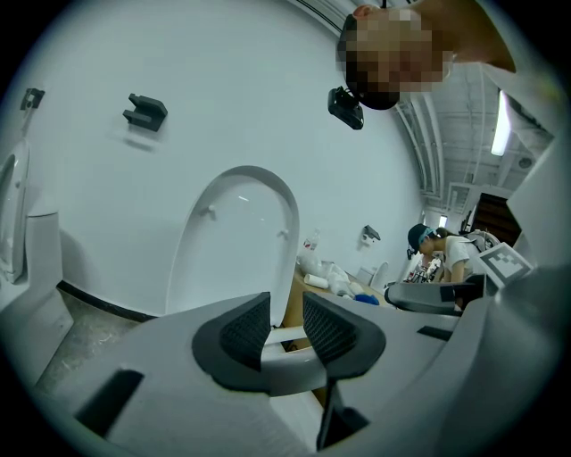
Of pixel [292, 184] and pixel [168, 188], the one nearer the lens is pixel [168, 188].
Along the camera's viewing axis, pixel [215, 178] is 30.6 centimeters out.
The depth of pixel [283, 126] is 61.5 centimeters.
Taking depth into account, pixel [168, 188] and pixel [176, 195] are 4.7 centimeters apart.
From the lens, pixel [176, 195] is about 47.7 centimeters away.
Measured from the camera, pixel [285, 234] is 48.6 centimeters away.
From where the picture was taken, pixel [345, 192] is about 93.4 centimeters away.
